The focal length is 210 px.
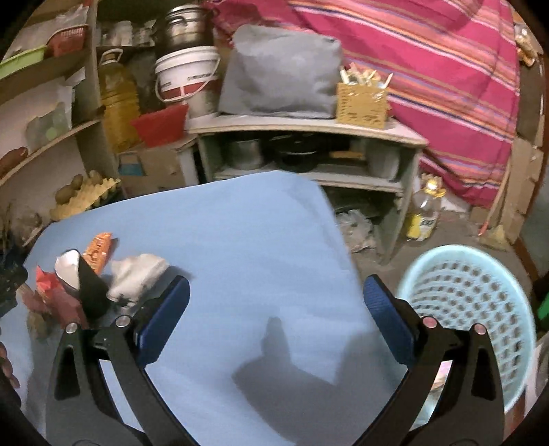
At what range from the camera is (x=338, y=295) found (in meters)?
0.201

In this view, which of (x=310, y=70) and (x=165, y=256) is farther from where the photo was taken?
(x=310, y=70)

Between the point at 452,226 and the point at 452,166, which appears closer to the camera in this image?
the point at 452,166

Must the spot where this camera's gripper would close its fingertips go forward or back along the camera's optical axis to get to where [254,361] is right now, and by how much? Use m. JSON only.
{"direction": "forward", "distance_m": 0.024}

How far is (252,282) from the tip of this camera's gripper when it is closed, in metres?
0.104

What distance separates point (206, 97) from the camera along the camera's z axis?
0.776 m

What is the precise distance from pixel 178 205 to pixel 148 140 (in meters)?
0.481

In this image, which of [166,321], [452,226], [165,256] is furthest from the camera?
[452,226]

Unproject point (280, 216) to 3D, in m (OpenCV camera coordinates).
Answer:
(0.010, -0.003, 0.315)

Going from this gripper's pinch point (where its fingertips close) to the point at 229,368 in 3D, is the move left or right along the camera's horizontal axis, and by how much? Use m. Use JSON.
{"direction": "left", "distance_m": 0.040}

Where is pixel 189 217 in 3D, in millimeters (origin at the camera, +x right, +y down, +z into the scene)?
(-138, -2, 329)

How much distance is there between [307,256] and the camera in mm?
250

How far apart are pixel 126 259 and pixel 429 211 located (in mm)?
1086

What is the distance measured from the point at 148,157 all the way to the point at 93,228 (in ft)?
1.236

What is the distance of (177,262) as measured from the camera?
0.252 meters

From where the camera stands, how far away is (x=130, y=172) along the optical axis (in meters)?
0.658

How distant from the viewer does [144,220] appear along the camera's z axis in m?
0.331

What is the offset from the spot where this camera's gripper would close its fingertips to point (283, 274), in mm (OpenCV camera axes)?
(10, 26, 102)

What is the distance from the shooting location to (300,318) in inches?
7.31

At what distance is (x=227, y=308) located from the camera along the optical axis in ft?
0.654

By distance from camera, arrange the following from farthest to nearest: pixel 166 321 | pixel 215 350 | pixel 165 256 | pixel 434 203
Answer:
pixel 434 203
pixel 165 256
pixel 215 350
pixel 166 321

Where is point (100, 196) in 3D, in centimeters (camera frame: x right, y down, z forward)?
(-63.1, -8.0, 57.8)

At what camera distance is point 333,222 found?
34.7 centimetres

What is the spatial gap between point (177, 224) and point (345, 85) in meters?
0.576

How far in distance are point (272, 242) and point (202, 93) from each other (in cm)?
79.9

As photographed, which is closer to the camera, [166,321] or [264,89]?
[166,321]

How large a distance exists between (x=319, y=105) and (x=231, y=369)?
701 mm
